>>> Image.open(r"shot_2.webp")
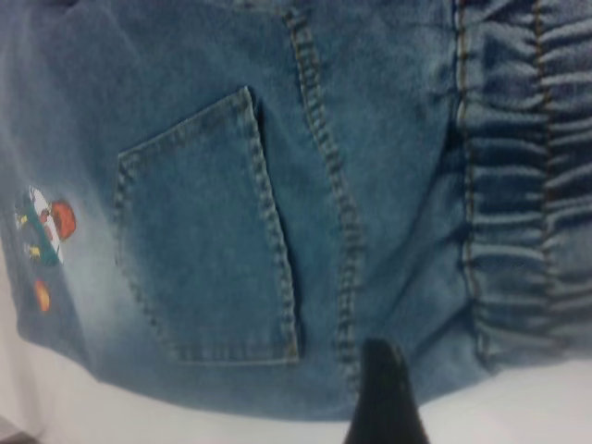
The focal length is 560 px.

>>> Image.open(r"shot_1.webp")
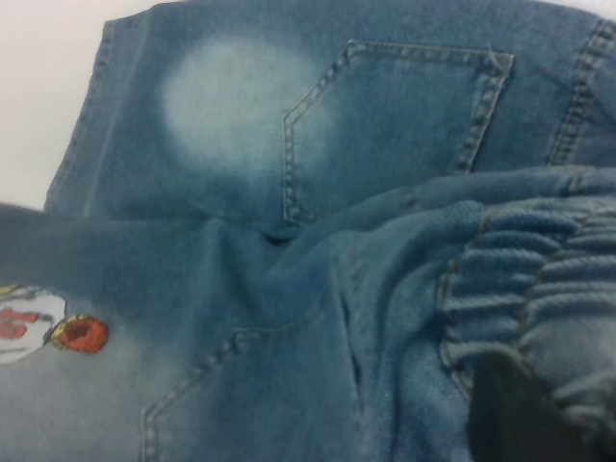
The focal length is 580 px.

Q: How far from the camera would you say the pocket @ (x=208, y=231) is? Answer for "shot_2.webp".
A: 27.8 cm
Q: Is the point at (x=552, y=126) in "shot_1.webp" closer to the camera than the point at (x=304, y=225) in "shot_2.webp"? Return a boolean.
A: False
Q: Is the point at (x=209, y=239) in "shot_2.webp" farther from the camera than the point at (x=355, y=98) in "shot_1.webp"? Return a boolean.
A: False
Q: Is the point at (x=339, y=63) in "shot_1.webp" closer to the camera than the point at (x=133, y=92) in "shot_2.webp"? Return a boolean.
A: False
